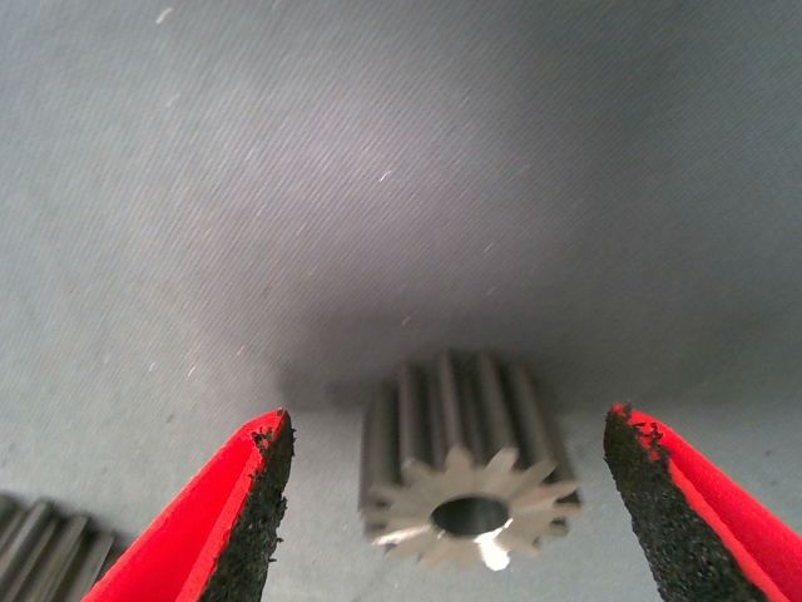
The width across the smaller gear at column 464, row 464 works out to 3.9 cm.
As far as I can tell, the smaller gear at column 464, row 464 is 8.1 cm from the camera.
